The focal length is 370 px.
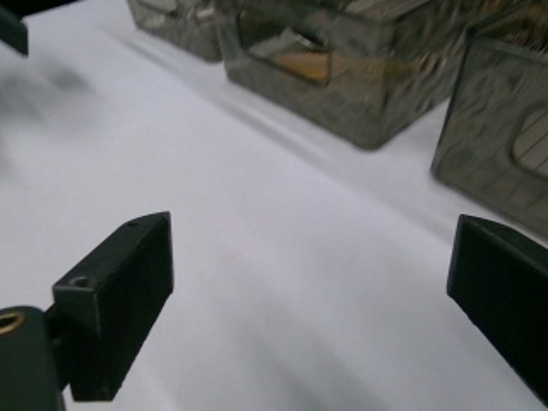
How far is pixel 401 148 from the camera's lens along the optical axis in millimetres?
222

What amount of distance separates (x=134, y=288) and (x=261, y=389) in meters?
0.083

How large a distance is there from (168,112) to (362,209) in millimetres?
166

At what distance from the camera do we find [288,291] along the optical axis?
0.536 feet

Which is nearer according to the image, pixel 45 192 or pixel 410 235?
pixel 410 235

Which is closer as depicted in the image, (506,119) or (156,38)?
(506,119)

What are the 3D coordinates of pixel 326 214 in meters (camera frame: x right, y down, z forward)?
(0.027, 0.005, 0.191)

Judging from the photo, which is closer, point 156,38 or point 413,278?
point 413,278

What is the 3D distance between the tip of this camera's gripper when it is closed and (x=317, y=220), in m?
0.078

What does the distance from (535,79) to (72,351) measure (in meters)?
0.167

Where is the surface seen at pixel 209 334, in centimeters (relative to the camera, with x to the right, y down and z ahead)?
(-2.6, 5.3, 15.4)

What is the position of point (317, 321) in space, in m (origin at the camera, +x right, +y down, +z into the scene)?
(0.018, 0.048, 0.153)

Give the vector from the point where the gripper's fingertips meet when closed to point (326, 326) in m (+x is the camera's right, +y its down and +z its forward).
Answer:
(0.013, 0.042, 0.039)

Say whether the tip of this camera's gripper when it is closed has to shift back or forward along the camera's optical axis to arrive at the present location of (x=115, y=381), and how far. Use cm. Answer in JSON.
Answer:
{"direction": "back", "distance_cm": 4.3}

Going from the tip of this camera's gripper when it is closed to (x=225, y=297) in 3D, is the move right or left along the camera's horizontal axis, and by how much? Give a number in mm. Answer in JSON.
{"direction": "left", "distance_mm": 30}

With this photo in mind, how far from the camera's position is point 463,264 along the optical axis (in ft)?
0.297

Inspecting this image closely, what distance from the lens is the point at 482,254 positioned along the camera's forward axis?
0.276 feet

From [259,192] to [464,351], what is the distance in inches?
4.81

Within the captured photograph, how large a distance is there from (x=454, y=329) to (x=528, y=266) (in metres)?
0.084

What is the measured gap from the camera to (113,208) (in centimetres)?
21.2

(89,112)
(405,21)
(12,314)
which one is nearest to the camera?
(12,314)

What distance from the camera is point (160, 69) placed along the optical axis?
32.6 cm

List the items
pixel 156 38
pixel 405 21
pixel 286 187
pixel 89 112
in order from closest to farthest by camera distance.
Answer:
1. pixel 405 21
2. pixel 286 187
3. pixel 89 112
4. pixel 156 38

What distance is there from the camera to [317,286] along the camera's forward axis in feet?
0.537

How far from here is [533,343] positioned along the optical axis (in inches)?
2.77

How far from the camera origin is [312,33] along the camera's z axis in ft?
0.660

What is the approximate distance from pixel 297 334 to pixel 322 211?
6.8cm
